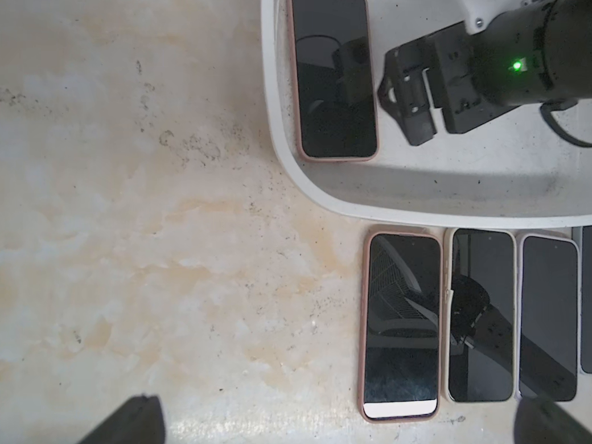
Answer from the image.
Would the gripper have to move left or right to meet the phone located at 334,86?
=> Going by the photo, right.
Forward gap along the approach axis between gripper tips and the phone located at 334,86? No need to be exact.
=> 0.27m more.
